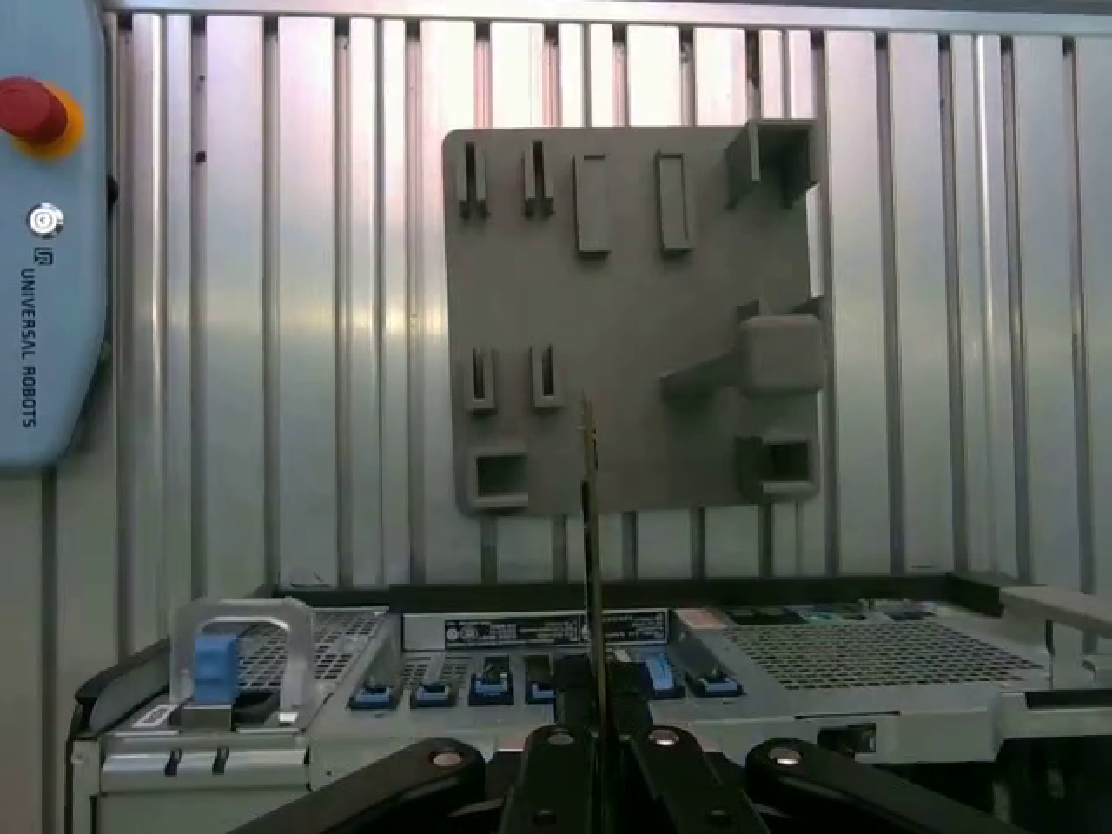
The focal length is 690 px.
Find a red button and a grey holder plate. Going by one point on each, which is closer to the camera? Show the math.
Red button: pixel (32, 113), depth: about 32.4 cm
Grey holder plate: pixel (615, 256), depth: about 38.5 cm
Compare the depths: 32.4 < 38.5
Closer: red button
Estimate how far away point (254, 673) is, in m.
0.263
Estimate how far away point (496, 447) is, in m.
0.343
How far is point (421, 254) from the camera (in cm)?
38.7
